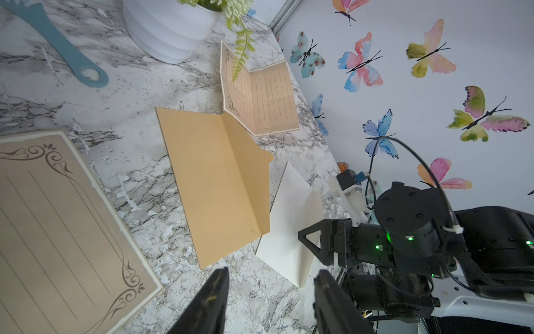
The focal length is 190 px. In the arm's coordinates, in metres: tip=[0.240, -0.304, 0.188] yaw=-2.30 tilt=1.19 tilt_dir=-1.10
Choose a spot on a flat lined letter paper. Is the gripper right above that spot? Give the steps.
Flat lined letter paper: at (57, 231)
Going straight down, the gripper lands at: (161, 289)
Offset right in the picture ≈ -0.101 m
Offset up in the picture ≈ 0.040 m
Picture right, in the arm's axes = (cos(yaw), sin(yaw)) = (cos(-2.30), sin(-2.30)) = (-0.666, -0.746)
Picture up, in the arm's axes = (-sin(yaw), cos(yaw)) = (0.746, -0.666)
Move = offset right × picture right + offset up × picture up = -0.101 × (-0.666, -0.746) + 0.040 × (0.746, -0.666) = (0.097, 0.049) m
New position = tip + move = (0.240, -0.304) + (0.097, 0.049) = (0.337, -0.255) m
Distance to move = √(0.097² + 0.049²) = 0.109 m
Lined up (within 0.02 m)? 0.109 ≥ 0.02, so no
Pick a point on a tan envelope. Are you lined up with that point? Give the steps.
Tan envelope: at (208, 179)
Going straight down, the gripper lands at: (161, 289)
Offset right in the picture ≈ 0.026 m
Offset up in the picture ≈ 0.139 m
Picture right, in the arm's axes = (cos(yaw), sin(yaw)) = (cos(-2.30), sin(-2.30)) = (-0.666, -0.746)
Picture up, in the arm's axes = (-sin(yaw), cos(yaw)) = (0.746, -0.666)
Move = offset right × picture right + offset up × picture up = 0.026 × (-0.666, -0.746) + 0.139 × (0.746, -0.666) = (0.086, -0.112) m
New position = tip + move = (0.240, -0.304) + (0.086, -0.112) = (0.326, -0.416) m
Distance to move = √(0.086² + (-0.112)²) = 0.141 m
Lined up (within 0.02 m)? 0.141 ≥ 0.02, so no
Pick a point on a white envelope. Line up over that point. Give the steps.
White envelope: at (288, 219)
Going straight down, the gripper lands at: (161, 289)
Offset right in the picture ≈ 0.207 m
Offset up in the picture ≈ 0.119 m
Picture right, in the arm's axes = (cos(yaw), sin(yaw)) = (cos(-2.30), sin(-2.30)) = (-0.666, -0.746)
Picture up, in the arm's axes = (-sin(yaw), cos(yaw)) = (0.746, -0.666)
Move = offset right × picture right + offset up × picture up = 0.207 × (-0.666, -0.746) + 0.119 × (0.746, -0.666) = (-0.049, -0.234) m
New position = tip + move = (0.240, -0.304) + (-0.049, -0.234) = (0.191, -0.538) m
Distance to move = √((-0.049)² + (-0.234)²) = 0.239 m
Lined up before the move (within 0.02 m)? 0.239 ≥ 0.02, so no
